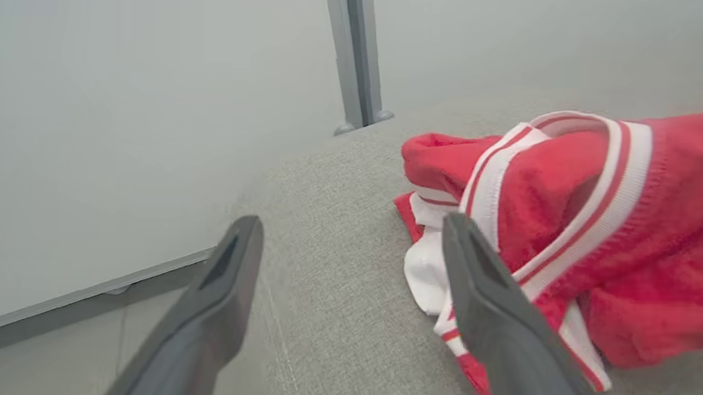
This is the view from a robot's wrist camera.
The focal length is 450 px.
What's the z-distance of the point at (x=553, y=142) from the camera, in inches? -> Depth: 7.9 inches.
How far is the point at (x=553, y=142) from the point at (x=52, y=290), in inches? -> ~31.5 inches
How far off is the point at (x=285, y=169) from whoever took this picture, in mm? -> Depth: 435 millimetres.
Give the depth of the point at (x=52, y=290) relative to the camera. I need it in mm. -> I'd estimate 720 millimetres.
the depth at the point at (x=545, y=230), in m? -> Its depth is about 0.188 metres.
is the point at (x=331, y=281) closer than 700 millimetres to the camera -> yes
